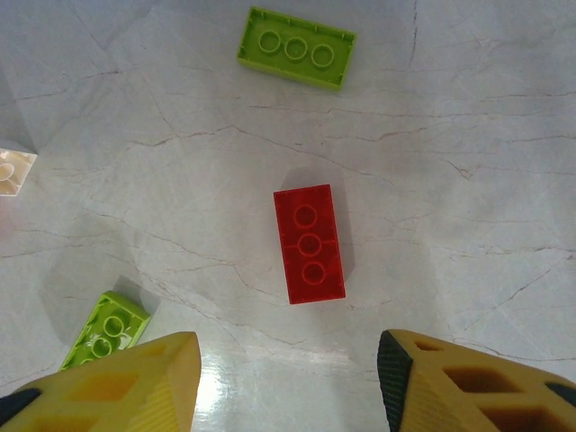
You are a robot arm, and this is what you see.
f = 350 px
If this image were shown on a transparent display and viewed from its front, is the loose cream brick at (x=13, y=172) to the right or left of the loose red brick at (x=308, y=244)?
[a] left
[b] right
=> a
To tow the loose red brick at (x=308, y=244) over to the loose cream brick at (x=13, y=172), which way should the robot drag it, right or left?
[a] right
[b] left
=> b
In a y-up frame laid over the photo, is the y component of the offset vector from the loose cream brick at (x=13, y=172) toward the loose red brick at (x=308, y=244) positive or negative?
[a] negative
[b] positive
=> a
